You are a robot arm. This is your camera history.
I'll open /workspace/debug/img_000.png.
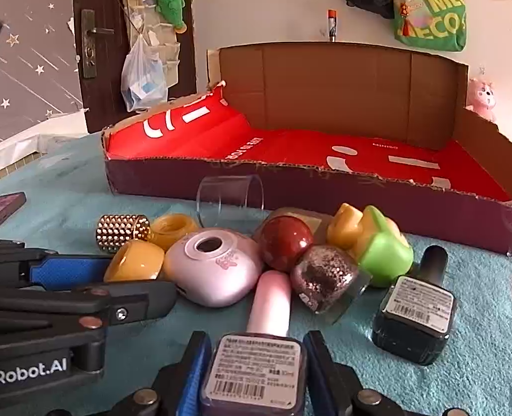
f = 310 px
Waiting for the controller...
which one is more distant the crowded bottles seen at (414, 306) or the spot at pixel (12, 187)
It would be the spot at pixel (12, 187).
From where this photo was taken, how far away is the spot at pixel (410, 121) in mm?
383 mm, roughly.
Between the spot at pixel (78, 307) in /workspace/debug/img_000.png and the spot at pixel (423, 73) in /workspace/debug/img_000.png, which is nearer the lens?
The spot at pixel (78, 307) in /workspace/debug/img_000.png is nearer the lens.
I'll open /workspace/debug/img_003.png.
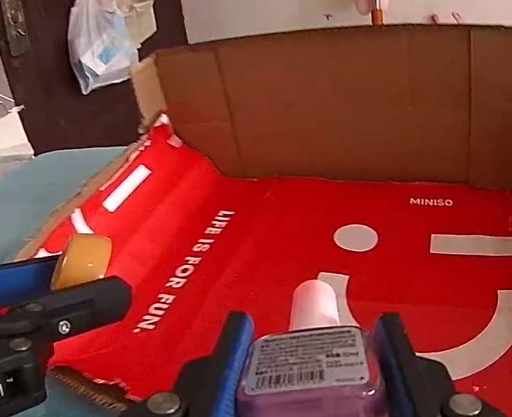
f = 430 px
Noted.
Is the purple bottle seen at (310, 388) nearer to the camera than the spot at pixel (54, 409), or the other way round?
The purple bottle seen at (310, 388).
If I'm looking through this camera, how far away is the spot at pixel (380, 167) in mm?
Estimated at 355 mm.
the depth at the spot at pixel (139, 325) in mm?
Its depth is about 279 mm.
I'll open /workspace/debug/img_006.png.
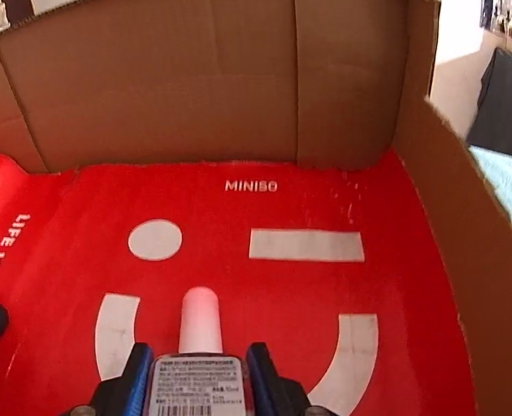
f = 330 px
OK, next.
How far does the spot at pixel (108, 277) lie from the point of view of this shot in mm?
166 mm from the camera.
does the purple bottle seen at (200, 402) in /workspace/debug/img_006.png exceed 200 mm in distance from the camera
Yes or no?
no
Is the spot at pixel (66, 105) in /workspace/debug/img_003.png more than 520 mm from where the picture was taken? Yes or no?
yes
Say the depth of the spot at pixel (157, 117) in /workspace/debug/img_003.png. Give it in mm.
Roughly 400 mm.
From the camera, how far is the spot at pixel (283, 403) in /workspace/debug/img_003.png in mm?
About 88 mm from the camera.
